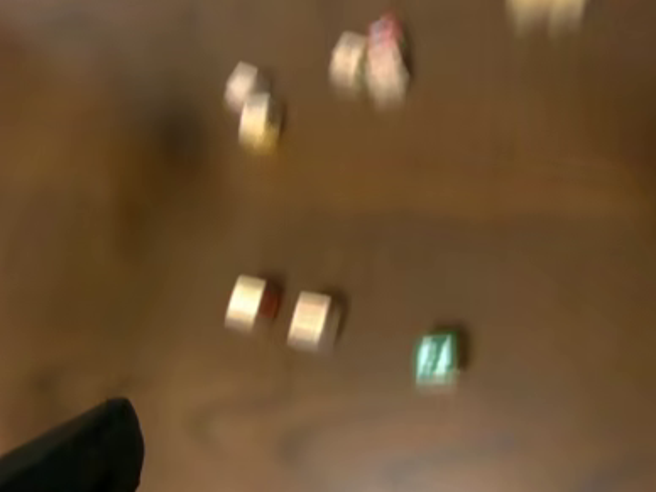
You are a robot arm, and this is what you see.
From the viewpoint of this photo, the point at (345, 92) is 0.572 meters away.
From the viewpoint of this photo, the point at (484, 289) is 0.443 meters away.
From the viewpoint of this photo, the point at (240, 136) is 0.615 meters away.
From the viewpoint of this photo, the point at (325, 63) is 0.597 meters away.
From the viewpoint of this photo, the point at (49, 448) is 0.080 meters away.
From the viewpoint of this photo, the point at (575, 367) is 0.393 meters away.
